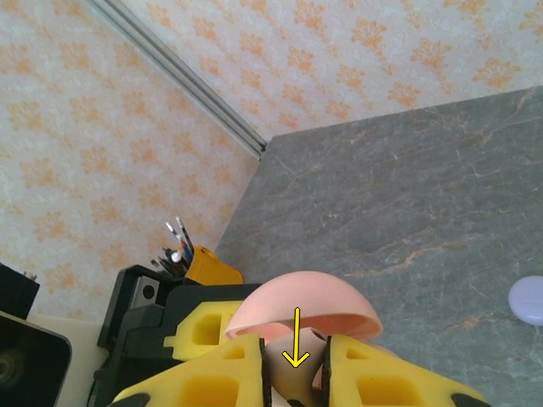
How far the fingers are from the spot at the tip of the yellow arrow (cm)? about 0.9 centimeters
